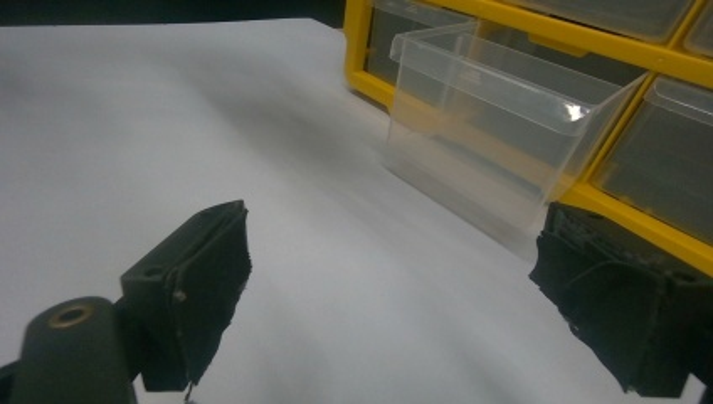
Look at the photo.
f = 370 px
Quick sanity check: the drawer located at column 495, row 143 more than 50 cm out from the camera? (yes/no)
No.

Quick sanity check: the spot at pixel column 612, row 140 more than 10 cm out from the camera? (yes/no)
Yes.

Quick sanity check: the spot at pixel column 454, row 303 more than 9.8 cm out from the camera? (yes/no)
Yes.

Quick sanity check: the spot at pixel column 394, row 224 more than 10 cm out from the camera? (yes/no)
Yes.

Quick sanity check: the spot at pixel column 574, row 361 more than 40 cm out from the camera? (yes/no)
No.

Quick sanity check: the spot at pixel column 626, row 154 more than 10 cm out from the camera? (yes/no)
Yes.

